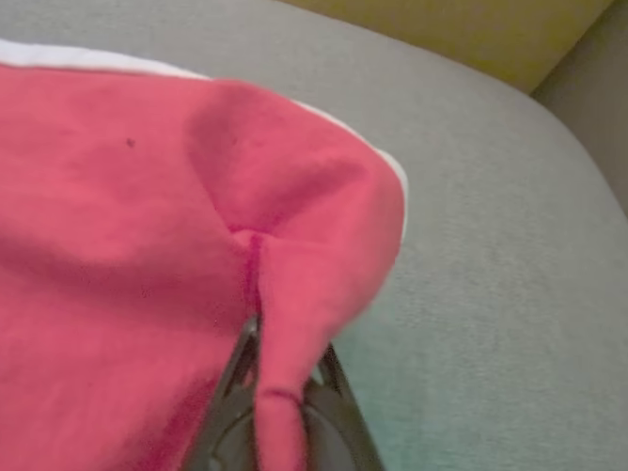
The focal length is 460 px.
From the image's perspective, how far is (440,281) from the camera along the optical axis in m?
0.231

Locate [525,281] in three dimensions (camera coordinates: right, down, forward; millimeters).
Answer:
(114, 26, 259)

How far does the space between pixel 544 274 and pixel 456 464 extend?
0.138m

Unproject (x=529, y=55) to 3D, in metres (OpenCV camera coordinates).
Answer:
(0.184, -0.153, 0.429)

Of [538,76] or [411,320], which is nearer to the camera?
[411,320]

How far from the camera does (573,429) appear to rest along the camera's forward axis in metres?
0.207

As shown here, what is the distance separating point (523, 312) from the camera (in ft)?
0.794

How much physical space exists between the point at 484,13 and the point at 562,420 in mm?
323

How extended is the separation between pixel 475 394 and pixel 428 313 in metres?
0.040

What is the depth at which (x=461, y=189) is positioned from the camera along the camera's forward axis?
0.951ft

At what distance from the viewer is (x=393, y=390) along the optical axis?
18.2cm

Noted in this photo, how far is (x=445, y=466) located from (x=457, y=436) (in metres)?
0.014

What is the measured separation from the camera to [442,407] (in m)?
0.186

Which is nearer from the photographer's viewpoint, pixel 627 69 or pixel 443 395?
pixel 443 395

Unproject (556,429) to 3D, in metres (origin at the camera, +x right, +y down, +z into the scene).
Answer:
(0.106, 0.085, 0.203)

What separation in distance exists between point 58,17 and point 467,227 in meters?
0.249

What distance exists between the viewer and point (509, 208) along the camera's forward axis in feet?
0.951

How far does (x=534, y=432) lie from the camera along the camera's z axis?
19.6 centimetres

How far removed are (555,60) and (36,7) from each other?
15.82 inches

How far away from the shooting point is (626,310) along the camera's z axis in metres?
0.275
